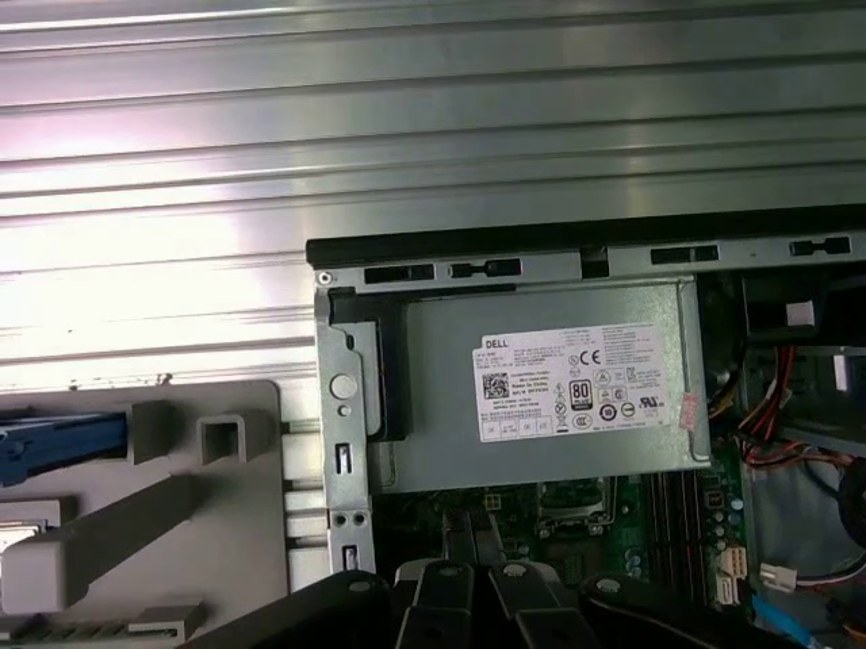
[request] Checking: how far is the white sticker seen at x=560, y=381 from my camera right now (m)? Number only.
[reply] 0.216
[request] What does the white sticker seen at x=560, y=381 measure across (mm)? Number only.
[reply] 42
